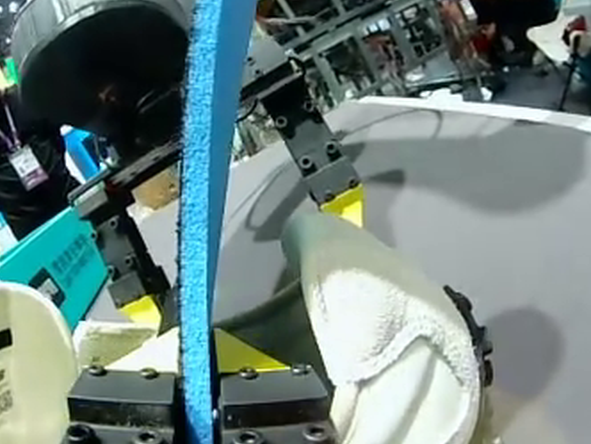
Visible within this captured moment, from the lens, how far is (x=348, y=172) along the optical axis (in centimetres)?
15.3

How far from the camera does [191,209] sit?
0.248 feet

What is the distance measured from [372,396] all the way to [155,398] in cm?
5.2

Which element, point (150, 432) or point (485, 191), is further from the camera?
point (485, 191)

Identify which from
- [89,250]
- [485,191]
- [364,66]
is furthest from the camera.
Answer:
[364,66]

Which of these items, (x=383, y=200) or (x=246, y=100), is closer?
(x=246, y=100)

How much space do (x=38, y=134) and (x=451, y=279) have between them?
4.658 ft

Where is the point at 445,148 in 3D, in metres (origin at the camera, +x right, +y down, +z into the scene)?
(0.174, -0.078, 0.399)

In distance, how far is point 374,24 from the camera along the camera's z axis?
6.929 feet

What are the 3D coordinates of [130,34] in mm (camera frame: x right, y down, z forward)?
(-54, -64, 108)

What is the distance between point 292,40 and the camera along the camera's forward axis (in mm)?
2065

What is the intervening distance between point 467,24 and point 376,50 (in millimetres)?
797

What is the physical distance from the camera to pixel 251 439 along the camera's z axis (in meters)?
0.07

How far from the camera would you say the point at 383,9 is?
6.841ft

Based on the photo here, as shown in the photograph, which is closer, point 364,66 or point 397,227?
point 397,227

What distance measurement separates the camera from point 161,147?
0.17 metres

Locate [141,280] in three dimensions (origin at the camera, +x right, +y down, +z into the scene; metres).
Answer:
(-0.071, 0.028, 0.165)

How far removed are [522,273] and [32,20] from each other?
267 mm

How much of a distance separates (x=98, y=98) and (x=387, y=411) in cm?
14.0

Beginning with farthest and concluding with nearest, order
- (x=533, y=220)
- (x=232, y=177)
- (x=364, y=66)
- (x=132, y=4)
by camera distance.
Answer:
(x=364, y=66) > (x=232, y=177) > (x=533, y=220) > (x=132, y=4)

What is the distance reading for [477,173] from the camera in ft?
1.04

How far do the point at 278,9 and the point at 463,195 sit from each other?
2144 millimetres

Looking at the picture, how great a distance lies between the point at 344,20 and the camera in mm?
2048
